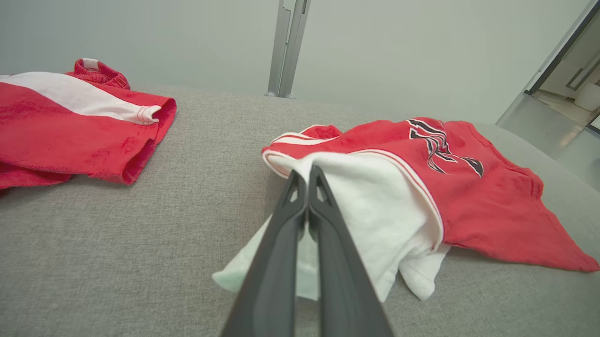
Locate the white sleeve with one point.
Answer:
(375, 205)

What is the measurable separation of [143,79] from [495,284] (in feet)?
2.61

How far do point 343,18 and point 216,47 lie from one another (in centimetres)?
34.5

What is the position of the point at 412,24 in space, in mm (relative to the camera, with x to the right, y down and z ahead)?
(325, -395, 647)

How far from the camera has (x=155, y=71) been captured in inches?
23.64

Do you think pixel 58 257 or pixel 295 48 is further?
pixel 295 48

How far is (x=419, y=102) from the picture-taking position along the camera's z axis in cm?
83.8

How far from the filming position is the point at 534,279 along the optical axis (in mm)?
217

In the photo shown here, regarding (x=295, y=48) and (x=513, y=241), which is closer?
(x=513, y=241)

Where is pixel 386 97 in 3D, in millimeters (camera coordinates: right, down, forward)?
(299, -224, 792)

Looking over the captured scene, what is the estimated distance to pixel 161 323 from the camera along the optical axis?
0.13 m

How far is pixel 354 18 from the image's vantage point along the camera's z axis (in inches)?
23.98

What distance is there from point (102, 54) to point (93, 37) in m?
0.04

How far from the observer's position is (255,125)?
0.987 feet

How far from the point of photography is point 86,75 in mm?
265

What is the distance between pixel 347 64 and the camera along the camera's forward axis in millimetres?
688

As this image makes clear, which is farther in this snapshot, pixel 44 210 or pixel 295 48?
pixel 295 48

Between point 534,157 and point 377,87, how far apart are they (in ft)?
1.47
